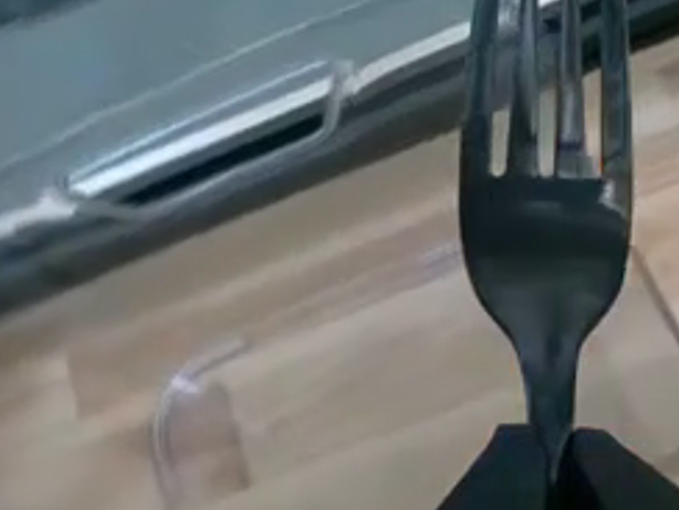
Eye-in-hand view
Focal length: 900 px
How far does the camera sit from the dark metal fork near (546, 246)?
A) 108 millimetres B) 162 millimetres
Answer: A
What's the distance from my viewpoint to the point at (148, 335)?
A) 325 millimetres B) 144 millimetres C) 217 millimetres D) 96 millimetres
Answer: A
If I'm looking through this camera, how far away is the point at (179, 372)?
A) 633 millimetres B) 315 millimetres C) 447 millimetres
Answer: B
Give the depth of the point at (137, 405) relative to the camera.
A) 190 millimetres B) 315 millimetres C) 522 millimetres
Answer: B
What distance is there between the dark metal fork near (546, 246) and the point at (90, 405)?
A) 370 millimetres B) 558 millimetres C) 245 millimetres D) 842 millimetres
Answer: C
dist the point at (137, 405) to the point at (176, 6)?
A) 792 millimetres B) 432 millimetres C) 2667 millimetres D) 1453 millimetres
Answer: D
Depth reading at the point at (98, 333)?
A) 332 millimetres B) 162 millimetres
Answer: A
